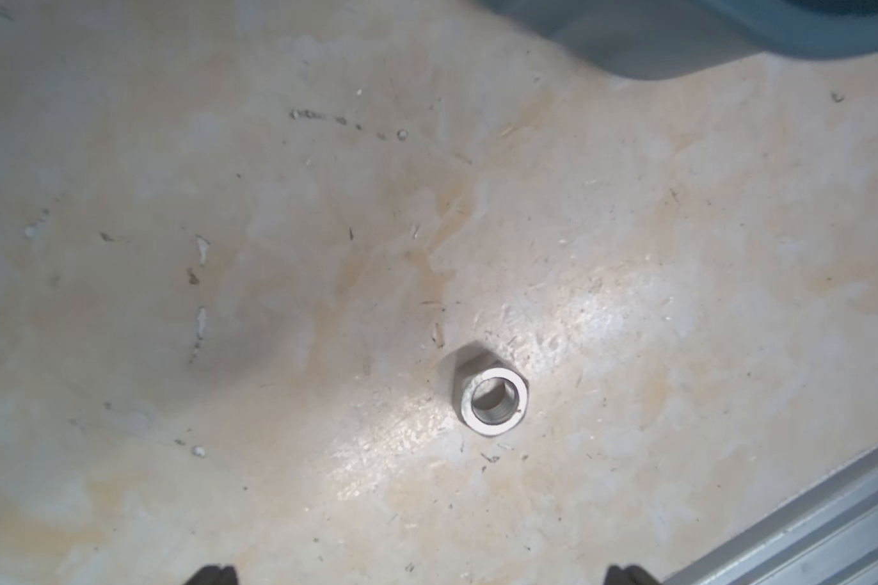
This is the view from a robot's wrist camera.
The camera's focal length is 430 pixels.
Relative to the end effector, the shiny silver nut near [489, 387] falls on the right.
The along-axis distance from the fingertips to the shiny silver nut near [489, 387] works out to 0.063 m.
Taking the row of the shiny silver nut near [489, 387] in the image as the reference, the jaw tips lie below it.
